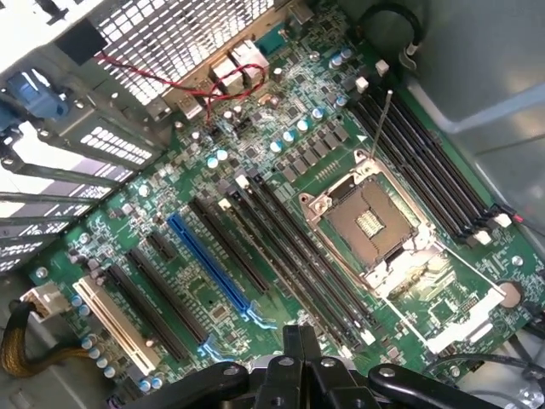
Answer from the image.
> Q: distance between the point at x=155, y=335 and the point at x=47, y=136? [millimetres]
Approx. 165 mm.
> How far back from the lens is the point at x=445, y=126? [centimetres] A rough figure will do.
Approx. 26 cm.
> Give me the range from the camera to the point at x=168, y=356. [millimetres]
Approx. 259 mm.
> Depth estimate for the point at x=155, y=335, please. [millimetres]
Approx. 253 mm.
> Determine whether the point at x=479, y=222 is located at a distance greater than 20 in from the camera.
No.
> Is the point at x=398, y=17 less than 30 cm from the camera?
Yes.
